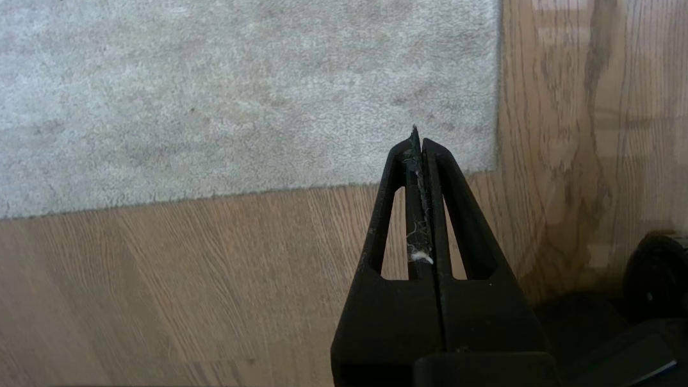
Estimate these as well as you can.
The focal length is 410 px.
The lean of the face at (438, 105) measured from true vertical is 86°.
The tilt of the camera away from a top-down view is 28°.
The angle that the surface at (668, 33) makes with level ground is 0°.
